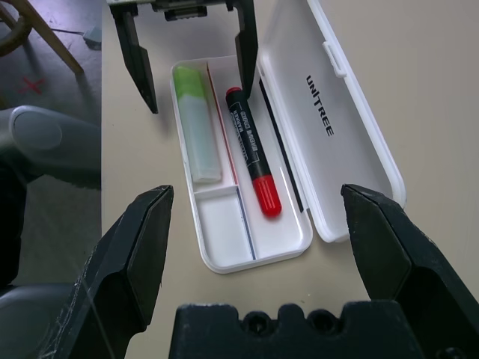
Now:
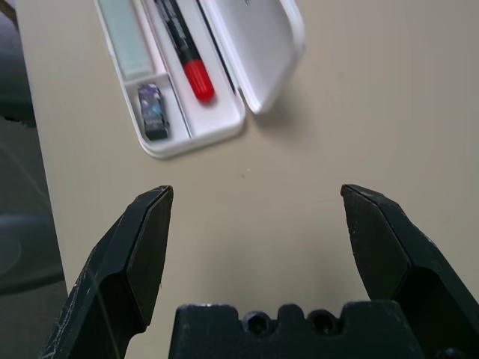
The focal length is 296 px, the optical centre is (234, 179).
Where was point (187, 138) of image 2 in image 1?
[250, 257]
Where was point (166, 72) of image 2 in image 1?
[235, 184]
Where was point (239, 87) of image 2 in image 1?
[308, 209]
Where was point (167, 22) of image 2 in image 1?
[240, 132]
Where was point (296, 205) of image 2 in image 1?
hidden
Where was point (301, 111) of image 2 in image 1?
hidden
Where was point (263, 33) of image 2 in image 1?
[346, 172]
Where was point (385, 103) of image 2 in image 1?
[455, 236]
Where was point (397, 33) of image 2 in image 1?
[465, 162]
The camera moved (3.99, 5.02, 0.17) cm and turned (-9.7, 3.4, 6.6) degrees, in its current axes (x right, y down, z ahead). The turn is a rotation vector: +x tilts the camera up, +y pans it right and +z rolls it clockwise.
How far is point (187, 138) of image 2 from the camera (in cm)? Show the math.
Match in image 1: (250, 257)
Lens distortion: small
Corrected for the turn = (250, 257) rotated by (9.7, -3.4, -6.6) degrees = (238, 204)
Parallax in y = 204 - 138 = 66 px
Pixels from centre = 204 - 179 = 25 px
Depth = (focal length * move down - pixels from centre * move ahead) / parallax = (296 * 5.02 - 25 * 0.17) / 66 = (1485.92 - 4.25) / 66 = 1481.67 / 66 = 22.4 cm
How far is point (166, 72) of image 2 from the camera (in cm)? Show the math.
Match in image 1: (235, 184)
Lens distortion: small
Corrected for the turn = (235, 184) rotated by (9.7, -3.4, -6.6) degrees = (215, 134)
Parallax in y = 134 - 72 = 62 px
Pixels from centre = 134 - 179 = -45 px
Depth = (focal length * move down - pixels from centre * move ahead) / parallax = (296 * 5.02 - (-45) * 0.17) / 62 = (1485.92 - (-7.65)) / 62 = 1493.57 / 62 = 24.1 cm
